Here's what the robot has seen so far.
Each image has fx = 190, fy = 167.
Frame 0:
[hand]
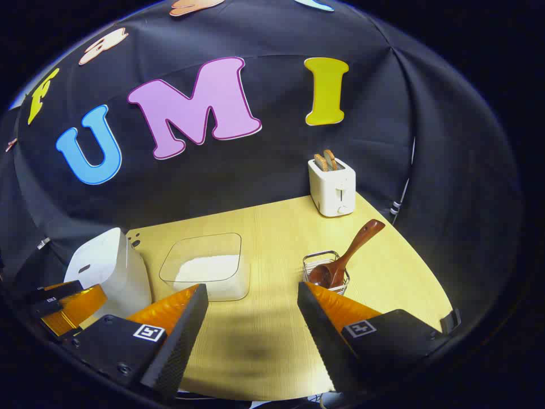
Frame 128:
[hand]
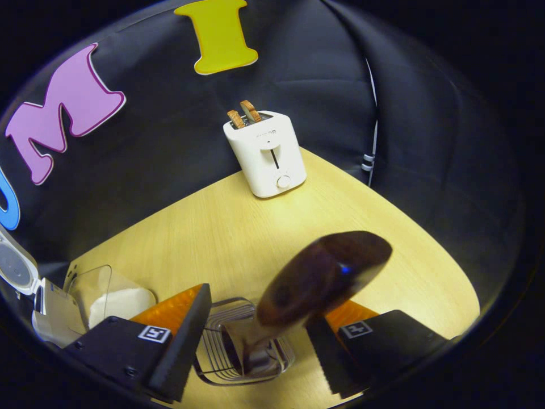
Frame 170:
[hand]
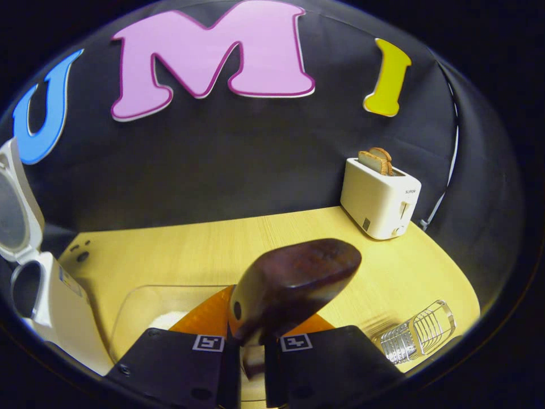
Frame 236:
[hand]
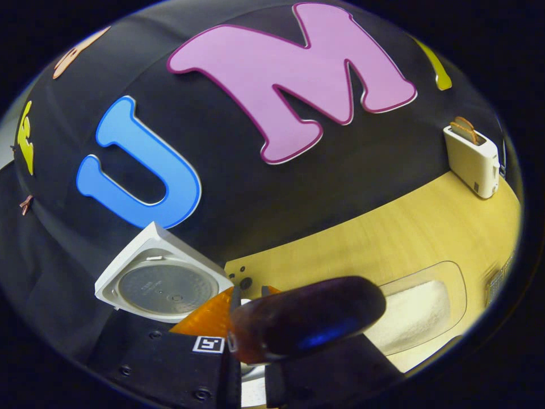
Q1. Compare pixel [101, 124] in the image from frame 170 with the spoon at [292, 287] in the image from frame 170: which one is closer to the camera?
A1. The spoon at [292, 287] in the image from frame 170 is nearer the lens.

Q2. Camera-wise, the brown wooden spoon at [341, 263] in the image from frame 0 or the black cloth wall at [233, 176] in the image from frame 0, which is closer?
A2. That would be the brown wooden spoon.

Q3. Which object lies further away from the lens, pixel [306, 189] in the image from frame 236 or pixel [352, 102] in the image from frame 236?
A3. It would be pixel [306, 189] in the image from frame 236.

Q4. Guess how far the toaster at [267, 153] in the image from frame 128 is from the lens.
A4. The toaster at [267, 153] in the image from frame 128 sits about 12.1 in away.

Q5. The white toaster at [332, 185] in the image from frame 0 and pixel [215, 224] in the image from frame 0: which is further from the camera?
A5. My answer is pixel [215, 224] in the image from frame 0.

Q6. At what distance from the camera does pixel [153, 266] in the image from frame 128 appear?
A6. It's about 12.3 in away.

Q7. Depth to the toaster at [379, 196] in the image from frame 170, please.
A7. I'd say 14.0 in.

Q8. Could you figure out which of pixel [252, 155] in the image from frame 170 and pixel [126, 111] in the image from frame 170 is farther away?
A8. That's pixel [252, 155] in the image from frame 170.

